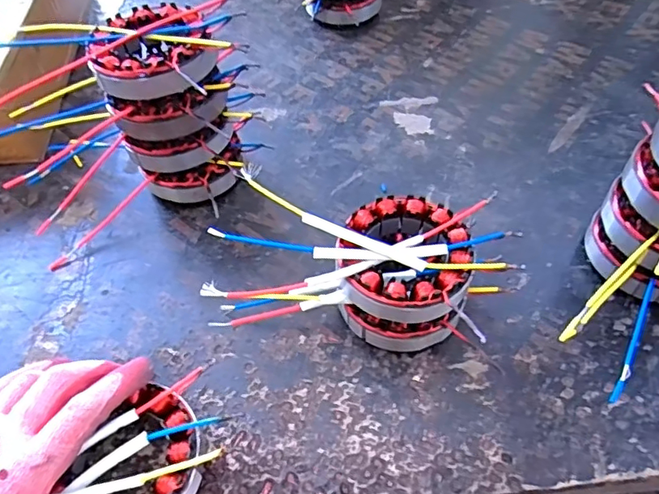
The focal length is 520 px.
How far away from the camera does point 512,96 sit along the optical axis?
0.514m

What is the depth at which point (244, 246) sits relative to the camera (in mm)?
419

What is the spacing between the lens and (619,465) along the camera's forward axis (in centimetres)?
30.7

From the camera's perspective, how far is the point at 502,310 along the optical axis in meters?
0.375

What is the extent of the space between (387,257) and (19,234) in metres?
0.310

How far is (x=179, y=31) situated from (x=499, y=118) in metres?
0.296

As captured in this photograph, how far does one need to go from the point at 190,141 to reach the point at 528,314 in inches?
10.92

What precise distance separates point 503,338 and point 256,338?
0.562 ft

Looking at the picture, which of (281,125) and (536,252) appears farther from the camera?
(281,125)

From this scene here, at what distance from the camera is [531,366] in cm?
34.8

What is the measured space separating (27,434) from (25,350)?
0.384 ft

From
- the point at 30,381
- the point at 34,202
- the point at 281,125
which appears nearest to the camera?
the point at 30,381

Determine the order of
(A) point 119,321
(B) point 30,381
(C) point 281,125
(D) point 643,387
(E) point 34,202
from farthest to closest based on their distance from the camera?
1. (C) point 281,125
2. (E) point 34,202
3. (A) point 119,321
4. (D) point 643,387
5. (B) point 30,381

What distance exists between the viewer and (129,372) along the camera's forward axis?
0.299 meters

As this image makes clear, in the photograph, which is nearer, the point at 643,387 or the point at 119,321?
the point at 643,387

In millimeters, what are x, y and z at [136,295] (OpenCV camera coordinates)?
(-144, 36, 392)

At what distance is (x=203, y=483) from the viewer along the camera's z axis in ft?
1.020

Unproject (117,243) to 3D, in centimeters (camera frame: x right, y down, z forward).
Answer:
(-17.1, -0.3, 42.3)

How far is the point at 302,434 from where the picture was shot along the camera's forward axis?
1.068 ft

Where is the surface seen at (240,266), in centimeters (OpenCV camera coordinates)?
(-6.9, 1.5, 40.7)

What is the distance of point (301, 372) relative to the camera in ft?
1.153

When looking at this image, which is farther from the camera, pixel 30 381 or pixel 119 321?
pixel 119 321

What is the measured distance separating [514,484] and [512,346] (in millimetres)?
90
